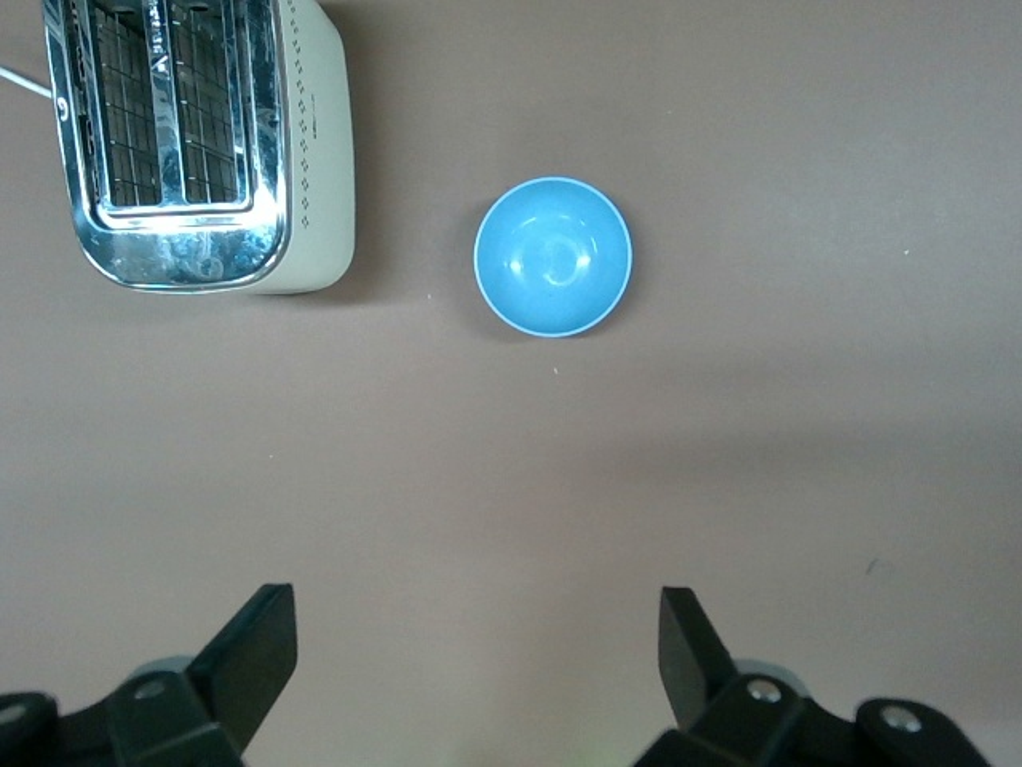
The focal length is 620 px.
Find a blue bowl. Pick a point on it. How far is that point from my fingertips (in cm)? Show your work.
Where the fingertips would meet: at (477, 624), depth ≈ 16.4 cm
Blue bowl: at (551, 243), depth ≈ 56.3 cm
Forward = object depth − fingertip depth = 56.3 − 16.4 = 39.9 cm
Right of the fingertips ≈ 4.3 cm
Down from the fingertips ≈ -19.6 cm
Distance = √(forward² + right² + down²) = √(39.9² + 4.3² + (-19.6)²) = 44.7 cm
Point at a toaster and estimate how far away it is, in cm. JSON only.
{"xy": [203, 112], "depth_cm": 44.2}
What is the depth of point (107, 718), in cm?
10.0
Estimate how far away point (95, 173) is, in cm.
42.4
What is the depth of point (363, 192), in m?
0.58
